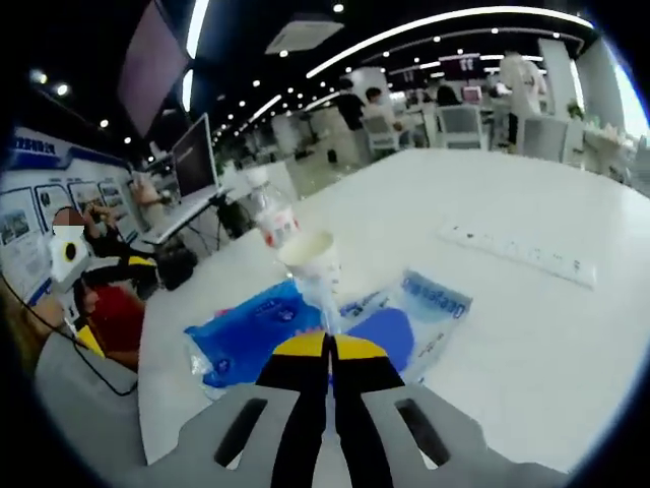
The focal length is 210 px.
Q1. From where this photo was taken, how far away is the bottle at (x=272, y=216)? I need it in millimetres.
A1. 289 mm

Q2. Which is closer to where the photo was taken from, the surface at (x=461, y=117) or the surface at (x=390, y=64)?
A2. the surface at (x=461, y=117)

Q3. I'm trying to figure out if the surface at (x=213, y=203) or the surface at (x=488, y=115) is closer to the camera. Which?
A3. the surface at (x=213, y=203)

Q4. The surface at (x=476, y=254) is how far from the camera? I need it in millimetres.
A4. 248 mm

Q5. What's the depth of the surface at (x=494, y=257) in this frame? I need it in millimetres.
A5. 230 mm

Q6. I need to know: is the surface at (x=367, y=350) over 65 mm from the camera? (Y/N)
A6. Y

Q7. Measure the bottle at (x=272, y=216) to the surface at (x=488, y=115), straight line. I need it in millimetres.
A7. 2841 mm

